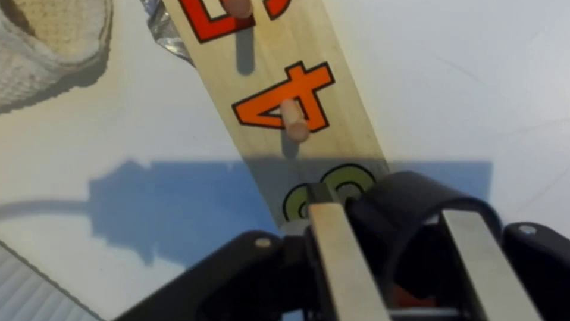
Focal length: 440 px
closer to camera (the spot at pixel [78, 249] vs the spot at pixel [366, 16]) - The spot at pixel [366, 16]
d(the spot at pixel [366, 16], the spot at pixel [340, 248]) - 104 millimetres
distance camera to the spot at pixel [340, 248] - 112 millimetres
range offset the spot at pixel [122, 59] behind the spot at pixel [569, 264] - 61 millimetres
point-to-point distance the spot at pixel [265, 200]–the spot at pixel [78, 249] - 94 millimetres
